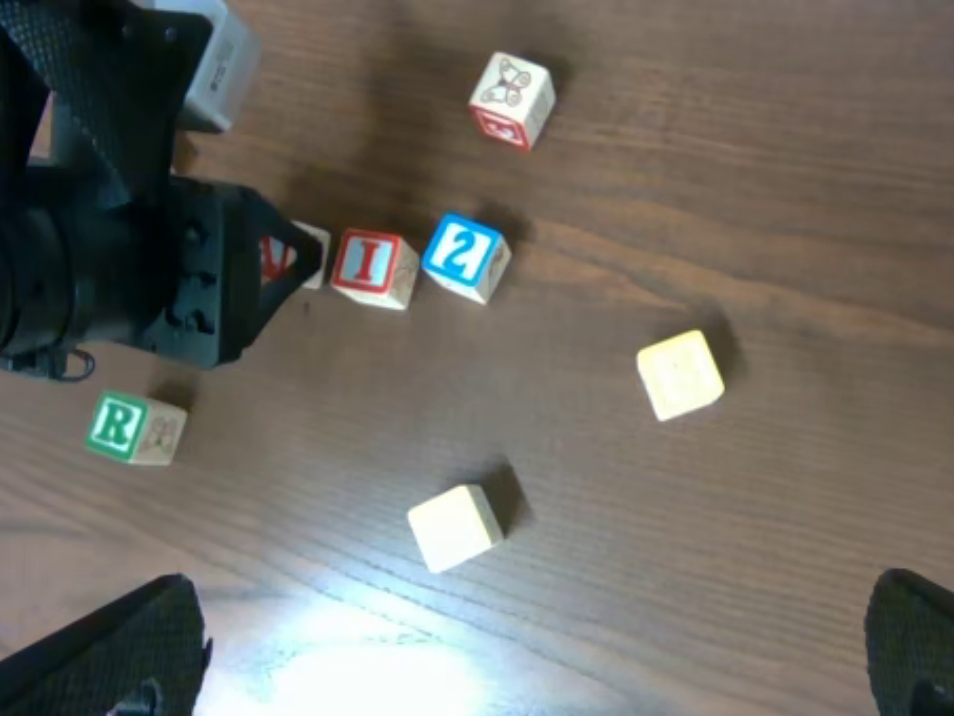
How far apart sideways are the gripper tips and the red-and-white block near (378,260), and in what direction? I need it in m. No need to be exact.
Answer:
left 0.07
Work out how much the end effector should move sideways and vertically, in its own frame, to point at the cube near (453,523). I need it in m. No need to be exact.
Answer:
left 0.03; down 0.11
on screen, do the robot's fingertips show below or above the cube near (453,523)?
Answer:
below
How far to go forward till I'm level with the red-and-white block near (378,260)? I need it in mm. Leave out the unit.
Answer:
247
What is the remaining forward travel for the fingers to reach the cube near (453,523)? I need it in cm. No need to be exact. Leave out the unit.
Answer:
17
